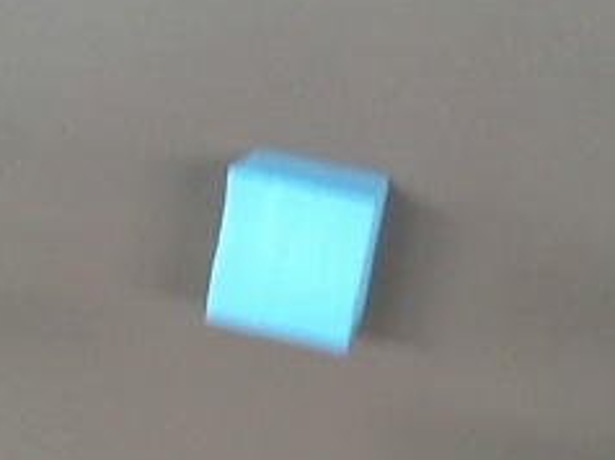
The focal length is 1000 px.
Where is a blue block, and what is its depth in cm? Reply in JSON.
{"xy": [303, 218], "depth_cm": 38.8}
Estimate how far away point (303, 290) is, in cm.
39.4
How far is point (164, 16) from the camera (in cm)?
44.2
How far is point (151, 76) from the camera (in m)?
0.449
